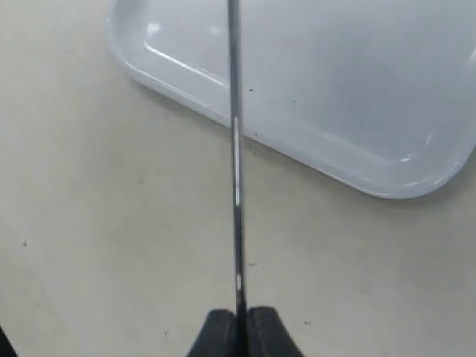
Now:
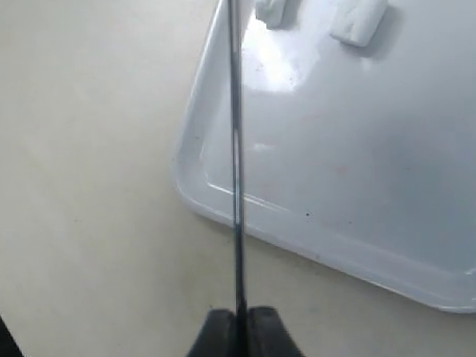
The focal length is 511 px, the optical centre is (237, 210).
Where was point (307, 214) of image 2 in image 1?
[250, 89]
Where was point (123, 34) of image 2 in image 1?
out of view
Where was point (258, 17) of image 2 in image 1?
out of view
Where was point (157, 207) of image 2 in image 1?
[89, 70]
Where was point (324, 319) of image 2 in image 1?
[257, 199]
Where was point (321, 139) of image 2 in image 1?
[274, 6]
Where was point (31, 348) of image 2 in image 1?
out of view
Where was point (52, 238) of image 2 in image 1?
out of view
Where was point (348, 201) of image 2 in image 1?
[295, 78]
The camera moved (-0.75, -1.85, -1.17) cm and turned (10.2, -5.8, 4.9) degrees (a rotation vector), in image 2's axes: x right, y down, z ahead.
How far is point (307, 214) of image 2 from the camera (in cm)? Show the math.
Same point in image 1: (250, 89)
Lens distortion: small
Corrected for the turn = (250, 89) rotated by (-10.2, 5.8, -4.9) degrees = (295, 179)
Parallax in y = 179 − 214 = -35 px
Pixels from centre = 179 − 210 = -31 px
Depth = (focal length × move down − pixels from centre × move ahead) / parallax = (511 × (-1.85) − (-31) × (-1.17)) / (-35) = (-945.35 − 36.27) / (-35) = -981.62 / (-35) = 28.0 cm
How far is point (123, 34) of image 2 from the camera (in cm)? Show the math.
Same point in image 1: out of view, so can't triangulate
Estimated depth ≈ 34.7 cm
